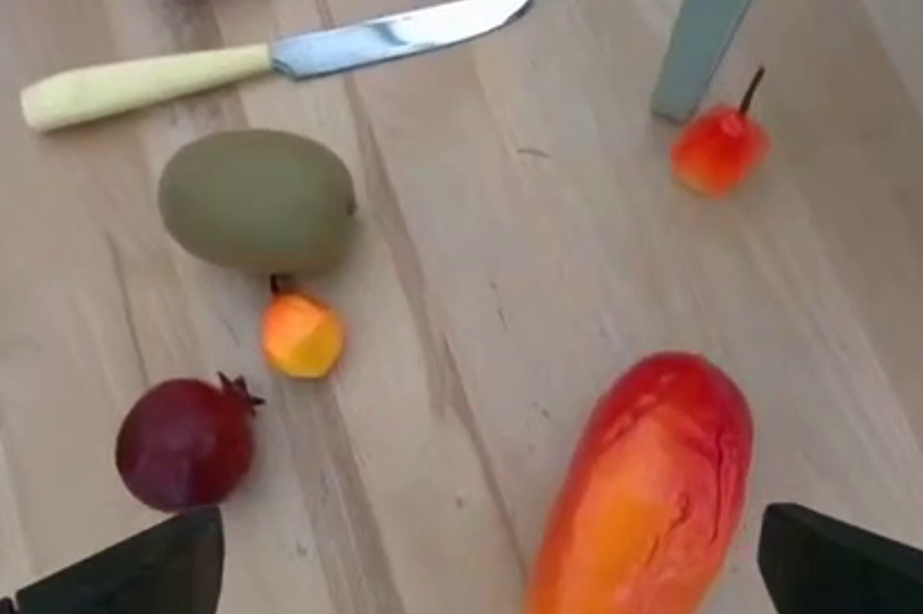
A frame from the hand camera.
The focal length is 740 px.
If an object at the centre and the dark red ball were listed from right to left, would the dark red ball be listed after or before the centre object?
After
If this photo were rotated a quarter turn clockwise, which part would the dark red ball end up in, bottom or top?
Top
